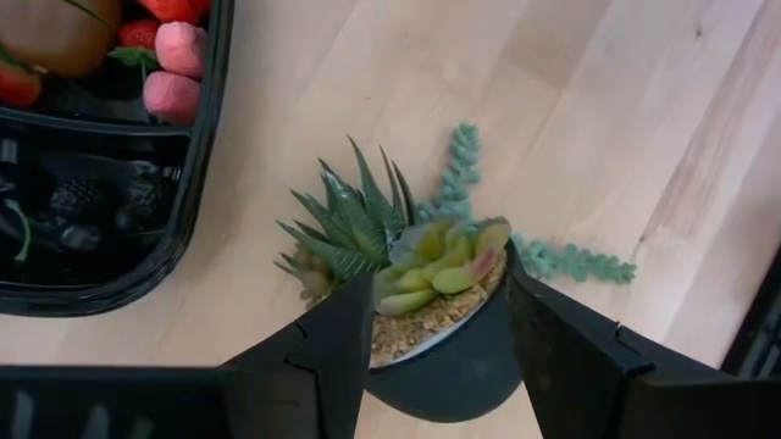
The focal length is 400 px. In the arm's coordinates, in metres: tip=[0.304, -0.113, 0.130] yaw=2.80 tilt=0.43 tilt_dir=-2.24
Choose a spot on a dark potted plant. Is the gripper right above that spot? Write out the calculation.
Dark potted plant: pixel (426, 287)
Going straight down, the gripper lands at: (401, 278)
Error right in the image: about 0.010 m
Error up in the image: about -0.003 m
Image right, in the arm's axes = (cos(yaw), sin(yaw)) = (cos(2.80), sin(2.80)) = (-0.942, 0.335)
Image up, in the arm's axes = (-sin(yaw), cos(yaw)) = (-0.335, -0.942)
Move = error right * image right + error up * image up = 0.010 * (-0.942, 0.335) + (-0.003) * (-0.335, -0.942) = (-0.008, 0.006) m
Goal = tip + move = (0.304, -0.113) + (-0.008, 0.006) = (0.296, -0.107) m
Distance to move = sqrt((-0.008)^2 + 0.006^2) = 0.010 m
Lined up (within 0.02 m)? 0.010 < 0.02, so yes
